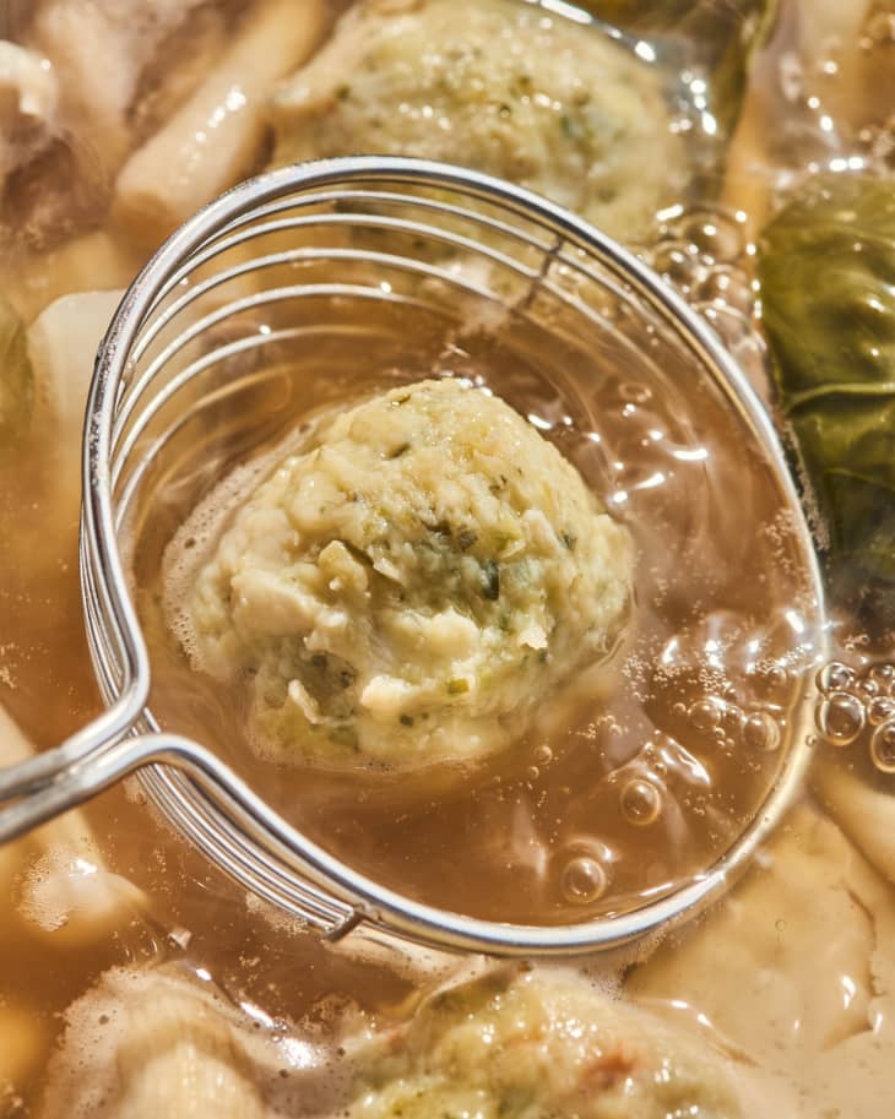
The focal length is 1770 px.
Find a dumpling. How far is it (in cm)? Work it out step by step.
Position in the image: (406, 581)
Opposite edges: (196, 662), (601, 511)
Size in pixels = sqrt((601 - 196)^2 + (662 - 511)^2) = 432 px
Actual size: about 4.2 cm
Distance = focal length * actual size / size in pixels = 1770 * 4.2 / 432 = 17.2 cm
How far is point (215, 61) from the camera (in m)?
0.22
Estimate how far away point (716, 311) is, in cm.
21.4
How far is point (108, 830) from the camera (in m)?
0.18
